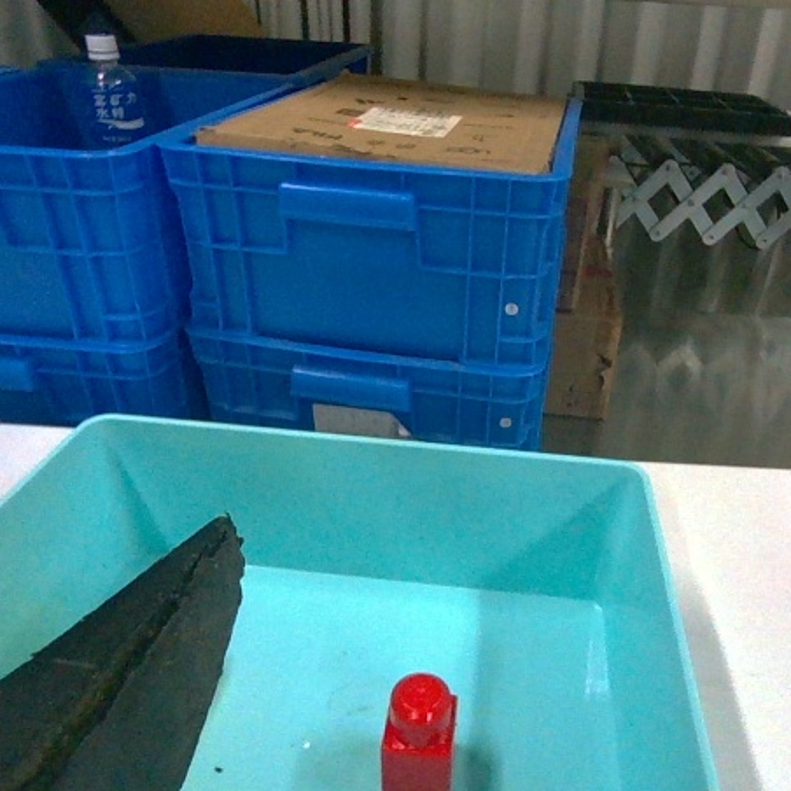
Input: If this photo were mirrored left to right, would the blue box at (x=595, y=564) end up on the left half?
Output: Yes.
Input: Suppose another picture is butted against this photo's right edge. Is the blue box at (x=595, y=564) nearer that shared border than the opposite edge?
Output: Yes.
